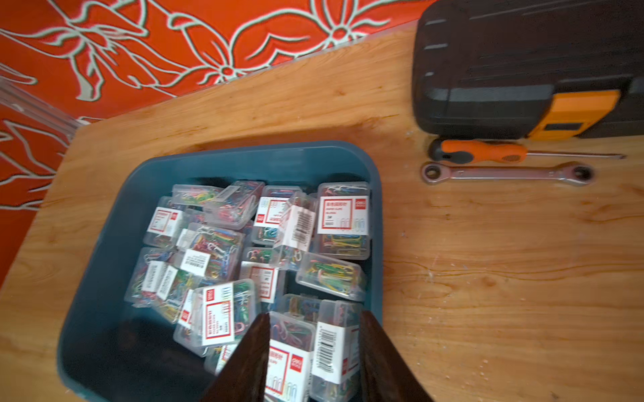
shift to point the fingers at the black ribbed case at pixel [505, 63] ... 6.6 inches right / 3.8 inches up
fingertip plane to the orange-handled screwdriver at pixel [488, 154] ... 6.2 inches
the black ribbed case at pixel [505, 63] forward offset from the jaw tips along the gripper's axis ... 6.5 inches
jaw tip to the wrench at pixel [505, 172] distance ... 9.6 inches
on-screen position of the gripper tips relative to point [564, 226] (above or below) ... below
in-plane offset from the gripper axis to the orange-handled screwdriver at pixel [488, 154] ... 6.8 inches right / 0.9 inches up
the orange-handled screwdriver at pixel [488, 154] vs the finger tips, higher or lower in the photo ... higher
